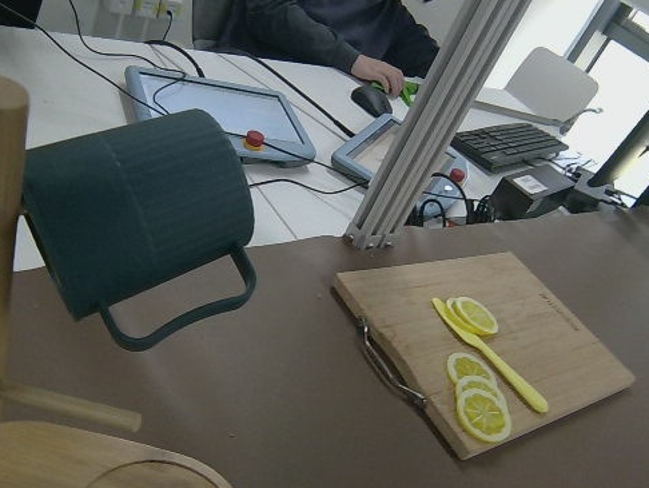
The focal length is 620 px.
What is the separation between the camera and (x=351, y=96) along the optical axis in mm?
1436

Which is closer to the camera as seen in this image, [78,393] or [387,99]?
[78,393]

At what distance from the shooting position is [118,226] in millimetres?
272

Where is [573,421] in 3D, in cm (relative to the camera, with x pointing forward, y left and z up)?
(67.5, -27.6, -19.7)

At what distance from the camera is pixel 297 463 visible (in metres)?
0.50

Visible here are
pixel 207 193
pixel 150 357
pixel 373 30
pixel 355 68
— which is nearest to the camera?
pixel 207 193

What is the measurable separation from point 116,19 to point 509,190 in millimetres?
1896

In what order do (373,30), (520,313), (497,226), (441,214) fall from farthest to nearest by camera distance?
(373,30) → (441,214) → (497,226) → (520,313)

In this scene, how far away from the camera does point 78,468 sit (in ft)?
1.38

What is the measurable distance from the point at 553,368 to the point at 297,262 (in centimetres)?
32.0

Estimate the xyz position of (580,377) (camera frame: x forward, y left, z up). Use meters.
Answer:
(0.717, -0.299, -0.156)

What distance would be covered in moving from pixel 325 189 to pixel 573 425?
1.844 feet

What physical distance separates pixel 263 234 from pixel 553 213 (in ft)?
2.40

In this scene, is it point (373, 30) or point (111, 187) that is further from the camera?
point (373, 30)

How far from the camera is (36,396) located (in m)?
0.31

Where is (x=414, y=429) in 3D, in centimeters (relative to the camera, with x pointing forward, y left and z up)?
(57.7, -8.5, -17.5)

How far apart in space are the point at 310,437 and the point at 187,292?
188 mm

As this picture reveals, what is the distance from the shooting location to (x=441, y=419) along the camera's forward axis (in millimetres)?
582

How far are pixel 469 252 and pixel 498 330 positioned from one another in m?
0.17

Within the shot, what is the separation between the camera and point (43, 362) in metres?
0.48

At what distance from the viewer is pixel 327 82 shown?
144.6 centimetres

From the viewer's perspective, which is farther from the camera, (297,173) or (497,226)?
(297,173)

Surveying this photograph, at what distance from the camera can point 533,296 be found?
818mm
